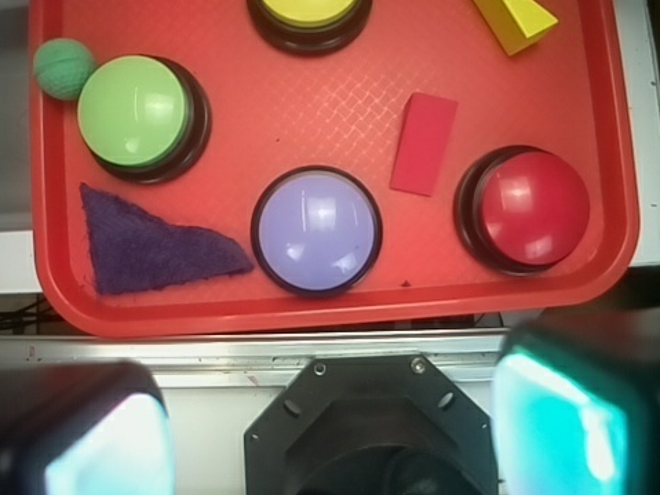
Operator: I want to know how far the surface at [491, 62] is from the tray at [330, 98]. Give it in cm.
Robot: 12 cm
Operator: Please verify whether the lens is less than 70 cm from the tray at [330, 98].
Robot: Yes
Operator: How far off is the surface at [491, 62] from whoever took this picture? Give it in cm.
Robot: 32 cm
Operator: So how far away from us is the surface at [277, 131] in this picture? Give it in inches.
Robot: 13 in
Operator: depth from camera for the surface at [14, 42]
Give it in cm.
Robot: 35 cm
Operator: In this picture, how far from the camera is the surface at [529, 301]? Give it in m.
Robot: 0.31 m
